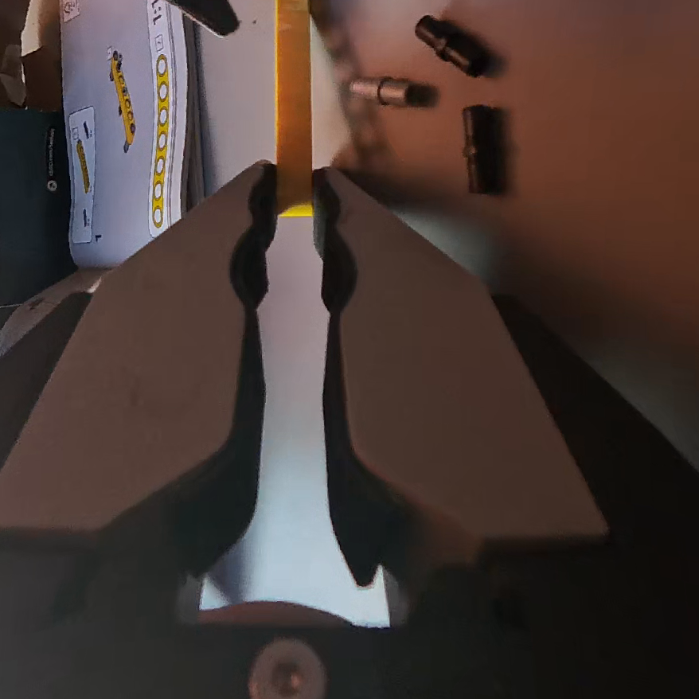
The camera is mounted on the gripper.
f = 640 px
In this picture, how far from the camera is the surface at (634, 386)? No need to be exact. 108 millimeters
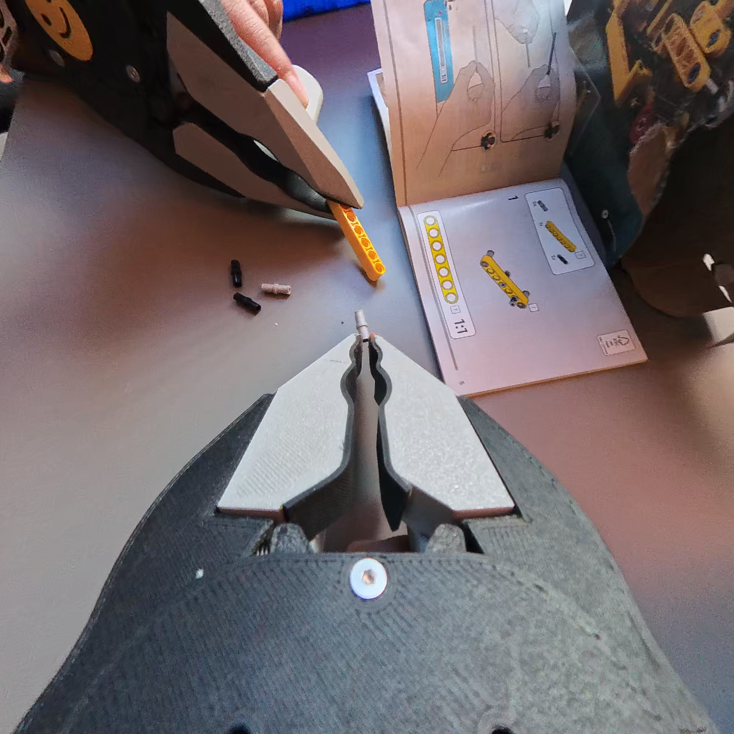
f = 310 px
In this picture, how far from the camera is the beam @ (361, 242)? No need to be exact. 169 millimeters
